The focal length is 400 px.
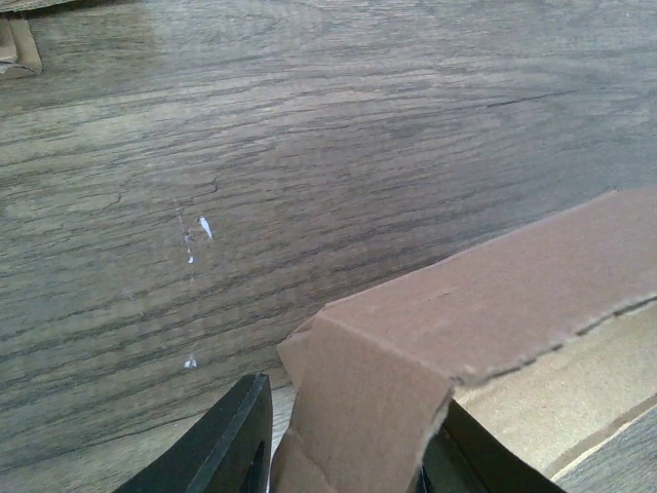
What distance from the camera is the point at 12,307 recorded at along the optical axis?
16.9 cm

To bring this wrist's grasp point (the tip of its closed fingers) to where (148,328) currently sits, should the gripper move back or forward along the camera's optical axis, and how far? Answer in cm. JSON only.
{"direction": "forward", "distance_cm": 8.4}

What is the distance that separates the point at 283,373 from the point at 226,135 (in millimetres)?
124

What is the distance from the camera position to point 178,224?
0.634 feet

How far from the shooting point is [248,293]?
0.634 feet

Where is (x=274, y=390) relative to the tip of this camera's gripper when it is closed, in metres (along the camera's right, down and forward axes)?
(-0.027, 0.030, 0.090)

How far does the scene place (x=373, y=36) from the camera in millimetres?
249

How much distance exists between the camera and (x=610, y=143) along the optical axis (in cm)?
27.3

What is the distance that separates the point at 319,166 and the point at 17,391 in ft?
0.55

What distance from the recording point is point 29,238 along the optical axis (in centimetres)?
17.7

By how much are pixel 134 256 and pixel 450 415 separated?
0.16 metres

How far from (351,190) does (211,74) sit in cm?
9.9

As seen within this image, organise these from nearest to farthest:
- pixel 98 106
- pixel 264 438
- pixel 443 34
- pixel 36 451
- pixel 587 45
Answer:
pixel 264 438 → pixel 36 451 → pixel 98 106 → pixel 443 34 → pixel 587 45

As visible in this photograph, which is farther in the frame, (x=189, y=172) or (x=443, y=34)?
(x=443, y=34)

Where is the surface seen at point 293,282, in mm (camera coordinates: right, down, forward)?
(-20, 16, 199)

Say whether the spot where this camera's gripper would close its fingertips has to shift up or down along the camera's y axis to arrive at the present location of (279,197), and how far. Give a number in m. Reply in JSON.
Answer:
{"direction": "up", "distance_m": 0.062}

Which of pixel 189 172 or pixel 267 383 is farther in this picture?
pixel 189 172

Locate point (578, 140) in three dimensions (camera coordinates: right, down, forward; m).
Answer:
(0.165, -0.074, 0.267)

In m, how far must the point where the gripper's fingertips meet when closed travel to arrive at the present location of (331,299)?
0.11

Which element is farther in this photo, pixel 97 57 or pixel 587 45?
pixel 587 45

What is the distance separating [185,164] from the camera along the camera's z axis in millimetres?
201

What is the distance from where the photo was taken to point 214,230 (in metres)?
0.20

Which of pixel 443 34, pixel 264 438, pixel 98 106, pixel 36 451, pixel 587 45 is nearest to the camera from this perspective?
pixel 264 438

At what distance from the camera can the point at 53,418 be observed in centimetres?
16.3

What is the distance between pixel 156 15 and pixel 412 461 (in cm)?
24.8

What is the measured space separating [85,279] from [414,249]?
16.0 cm

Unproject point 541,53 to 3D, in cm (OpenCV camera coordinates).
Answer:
(14.6, -13.7, 27.9)
